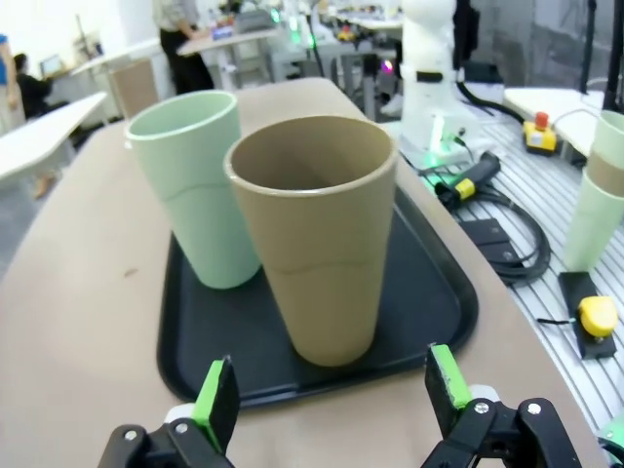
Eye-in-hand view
Operator: Which is nearer in depth, pixel <369, 54> or pixel <133, 46>? Reply in plain English.
Robot: For pixel <369, 54> versus pixel <133, 46>, closer to the camera is pixel <369, 54>.
Operator: From the camera, how far is pixel <42, 49>? [m] Reply in plain English.
Robot: The camera sees pixel <42, 49> at a depth of 2.80 metres.
Operator: So how far away from us is pixel <533, 305> in this picture? [m] Reply in plain English.
Robot: Pixel <533, 305> sits 0.43 metres from the camera.
Operator: Is pixel <357, 54> further back in the scene than pixel <280, 331>? Yes or no?
Robot: Yes
